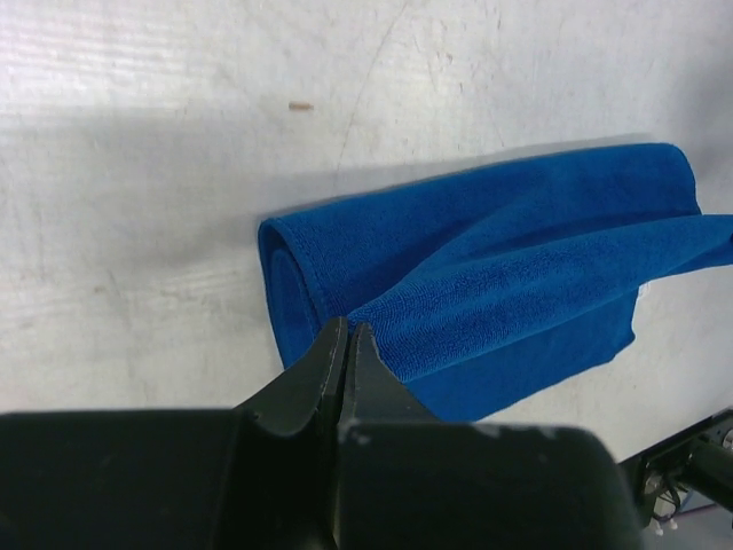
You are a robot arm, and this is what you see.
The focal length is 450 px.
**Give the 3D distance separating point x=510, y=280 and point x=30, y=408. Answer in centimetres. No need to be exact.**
22cm

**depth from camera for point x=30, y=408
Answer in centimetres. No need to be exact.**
20cm

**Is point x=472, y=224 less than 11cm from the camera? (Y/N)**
N

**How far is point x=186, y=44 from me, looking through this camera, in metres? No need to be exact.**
0.19m

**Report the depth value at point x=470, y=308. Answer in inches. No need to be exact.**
7in

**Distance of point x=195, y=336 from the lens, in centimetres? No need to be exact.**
22cm

